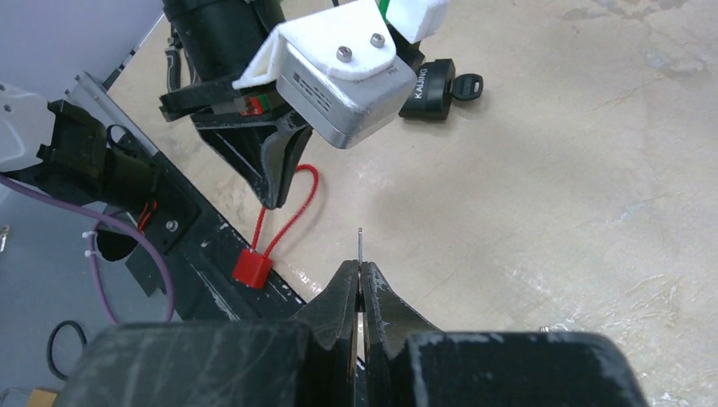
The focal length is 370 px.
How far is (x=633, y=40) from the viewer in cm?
31.3

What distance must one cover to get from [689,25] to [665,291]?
220 millimetres

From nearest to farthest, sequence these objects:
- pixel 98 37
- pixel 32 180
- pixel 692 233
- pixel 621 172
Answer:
pixel 692 233
pixel 621 172
pixel 32 180
pixel 98 37

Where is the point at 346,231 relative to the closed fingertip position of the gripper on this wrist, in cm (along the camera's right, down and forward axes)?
(-1.7, -0.4, 21.6)

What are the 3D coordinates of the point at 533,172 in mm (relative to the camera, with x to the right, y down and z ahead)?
(144, -31, 315)

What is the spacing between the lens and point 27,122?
1.026 feet

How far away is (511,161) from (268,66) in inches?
9.55

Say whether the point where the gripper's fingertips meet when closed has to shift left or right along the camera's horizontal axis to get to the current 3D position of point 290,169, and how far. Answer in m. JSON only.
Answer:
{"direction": "left", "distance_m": 0.049}

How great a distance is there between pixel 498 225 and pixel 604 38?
19.2 centimetres

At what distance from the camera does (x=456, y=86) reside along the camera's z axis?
340mm

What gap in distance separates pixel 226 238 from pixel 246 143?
0.681 ft

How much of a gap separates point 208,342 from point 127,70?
0.686 metres

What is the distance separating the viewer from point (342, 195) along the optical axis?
1.233 feet

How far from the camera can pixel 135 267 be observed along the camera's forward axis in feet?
1.455

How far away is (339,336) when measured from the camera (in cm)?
7.4

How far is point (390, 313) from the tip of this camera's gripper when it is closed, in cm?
6.0

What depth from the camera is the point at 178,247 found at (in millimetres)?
429

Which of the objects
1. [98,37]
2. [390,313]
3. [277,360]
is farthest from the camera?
[98,37]

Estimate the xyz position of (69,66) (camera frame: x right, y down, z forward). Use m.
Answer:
(-0.476, -0.228, 0.584)

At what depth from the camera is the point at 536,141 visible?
1.053 ft

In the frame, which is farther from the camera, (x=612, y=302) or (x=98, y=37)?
(x=98, y=37)

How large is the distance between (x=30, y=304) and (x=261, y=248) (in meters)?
0.369

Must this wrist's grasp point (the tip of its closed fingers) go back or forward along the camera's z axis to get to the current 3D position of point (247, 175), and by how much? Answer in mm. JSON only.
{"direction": "forward", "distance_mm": 113}

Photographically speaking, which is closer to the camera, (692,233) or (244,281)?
(692,233)

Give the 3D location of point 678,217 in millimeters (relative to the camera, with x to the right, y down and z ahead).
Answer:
(232, 7, 270)

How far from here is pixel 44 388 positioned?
0.439 m
